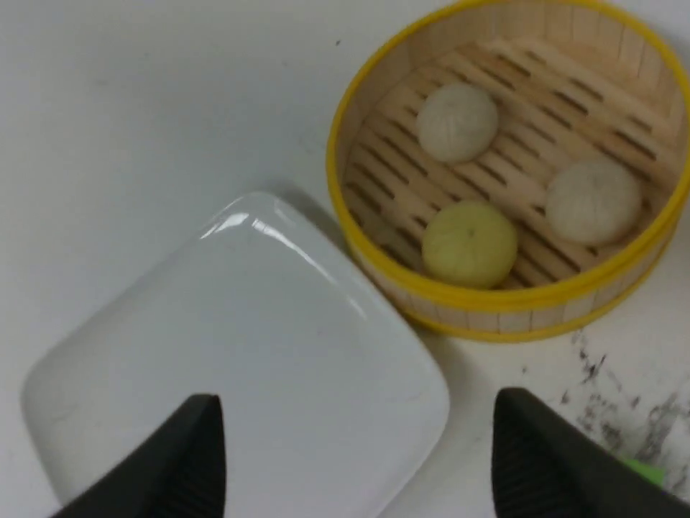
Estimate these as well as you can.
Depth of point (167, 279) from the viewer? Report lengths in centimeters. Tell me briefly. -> Seen from the camera, point (167, 279) lies at a depth of 49.2cm.
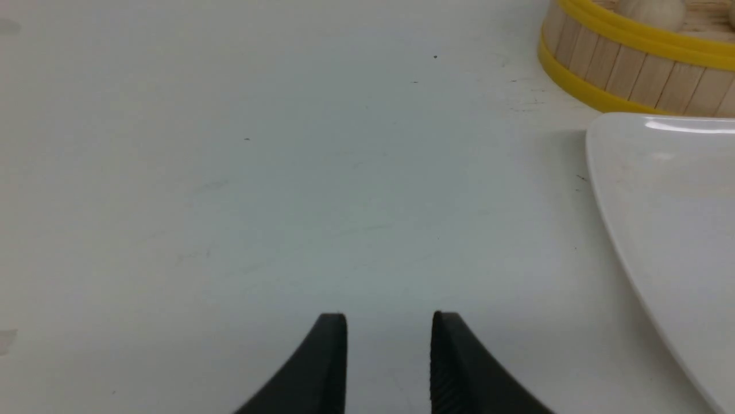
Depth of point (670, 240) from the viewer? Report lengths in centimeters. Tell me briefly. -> Seen from the camera, point (670, 240) lies at a depth of 28.1cm.
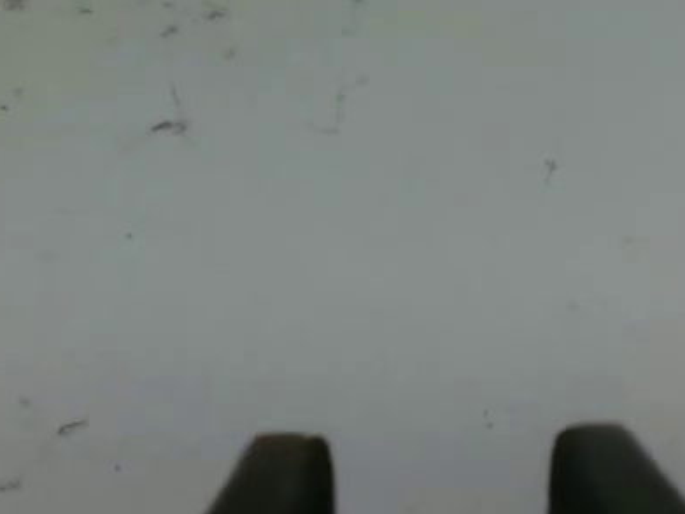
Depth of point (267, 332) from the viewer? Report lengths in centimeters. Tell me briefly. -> Seen from the camera, point (267, 332) lies at a depth of 27.3cm.
